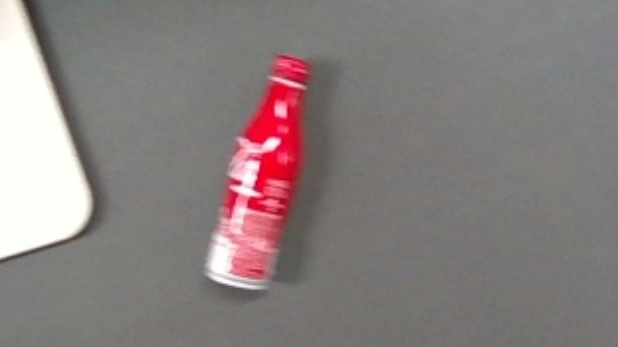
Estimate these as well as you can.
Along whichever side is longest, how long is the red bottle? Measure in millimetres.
About 190mm
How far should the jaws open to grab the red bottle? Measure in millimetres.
About 54mm
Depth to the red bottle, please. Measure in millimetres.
About 599mm
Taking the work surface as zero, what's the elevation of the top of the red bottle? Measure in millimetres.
About 49mm
